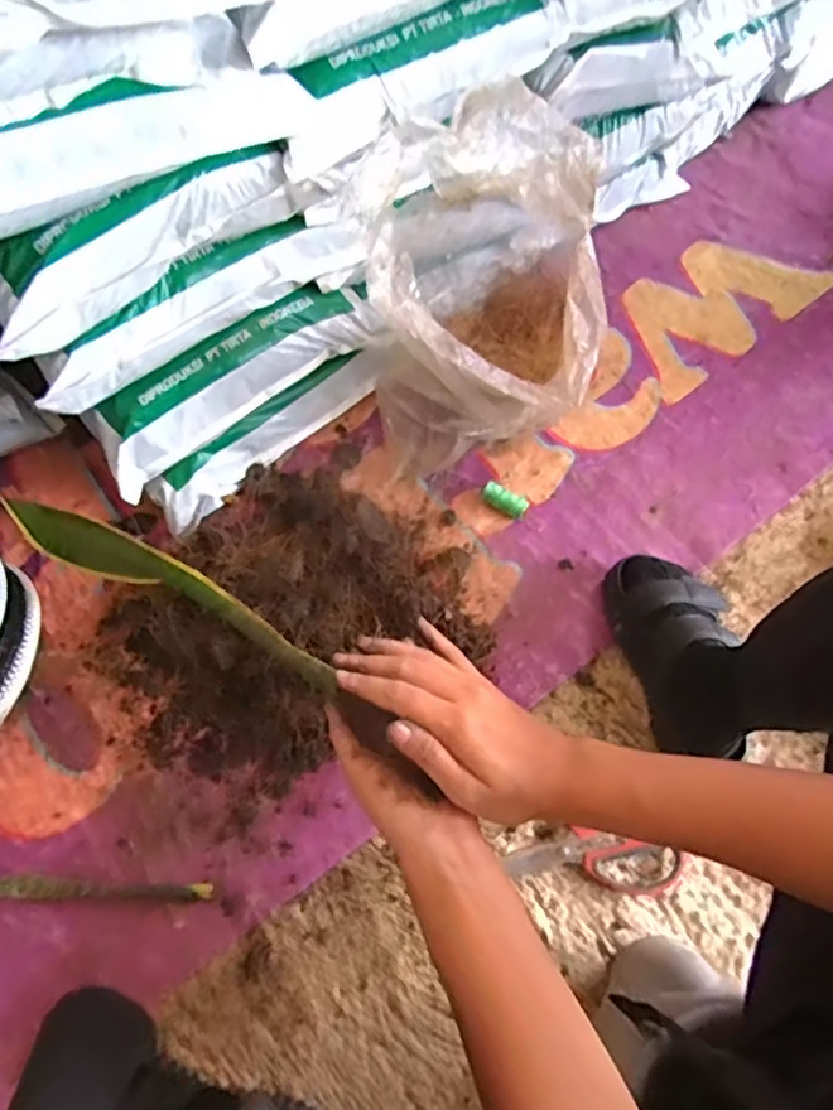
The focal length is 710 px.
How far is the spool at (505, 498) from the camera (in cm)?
81.6
